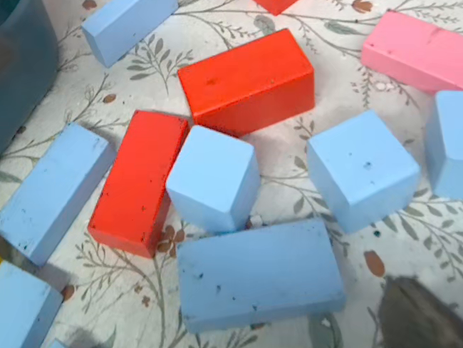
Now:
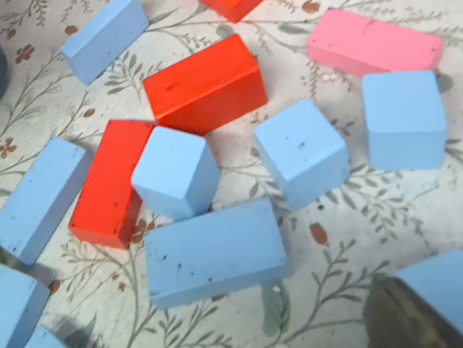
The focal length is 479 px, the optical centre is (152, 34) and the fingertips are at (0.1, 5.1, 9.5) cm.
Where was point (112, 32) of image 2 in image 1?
[140, 12]
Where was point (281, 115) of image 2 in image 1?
[340, 127]
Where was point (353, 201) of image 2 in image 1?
[414, 230]
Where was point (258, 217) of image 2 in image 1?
[310, 240]
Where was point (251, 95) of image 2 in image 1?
[299, 98]
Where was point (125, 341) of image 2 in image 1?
out of view
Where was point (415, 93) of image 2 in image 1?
out of view
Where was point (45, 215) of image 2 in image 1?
[61, 210]
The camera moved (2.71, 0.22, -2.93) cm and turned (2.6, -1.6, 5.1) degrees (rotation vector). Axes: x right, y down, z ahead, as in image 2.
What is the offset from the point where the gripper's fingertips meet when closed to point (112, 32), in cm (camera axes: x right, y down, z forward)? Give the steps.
Same point in image 1: (140, 12)
Lens distortion: small
With the camera's turn undone = (140, 12) rotated by (-2.6, 1.6, -5.1) degrees = (152, 34)
Parallax in x = 152 − 112 = 40 px
Pixels from centre = 152 − 152 = 0 px
Depth = (focal length × move right − pixels from centre × move ahead) ÷ parallax = (479 × 2.71 − 0 × (-2.93)) ÷ 40 = (1298.09 − 0) ÷ 40 = 1298.09 ÷ 40 = 32.5 cm
Right of the camera = (x − centre x) × depth ÷ focal length = (112 − 152) × 32.5 ÷ 479 = -2.7 cm
Down from the camera = (y − centre y) × depth ÷ focal length = (32 − 34) × 32.5 ÷ 479 = -0.1 cm
From the fingertips = (right, down, depth) − fingertips = (-2.7, -0.1, 32.5) − (0.1, 5.1, 9.5) = (-2.8, -5.2, 23.0) cm
If I closed now, would that point be between the fingertips? no
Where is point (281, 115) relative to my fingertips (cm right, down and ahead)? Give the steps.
Same point in image 1: (340, 127)
Lens distortion: small
With the camera's turn undone = (340, 127) rotated by (-2.6, 1.6, -5.1) degrees = (366, 133)
Parallax in x = 366 − 281 = 85 px
Pixels from centre = 366 − 152 = 214 px
Depth = (focal length × move right − pixels from centre × move ahead) ÷ parallax = (479 × 2.71 − 214 × (-2.93)) ÷ 85 = (1298.09 − (-627.02)) ÷ 85 = 1925.11 ÷ 85 = 22.6 cm
Right of the camera ≈ 6.1 cm
Down from the camera ≈ 3.6 cm
From the fingertips = (right, down, depth) − fingertips = (6.1, 3.6, 22.6) − (0.1, 5.1, 9.5) = (6.0, -1.5, 13.1) cm
If I closed now, would that point be between the fingertips? no
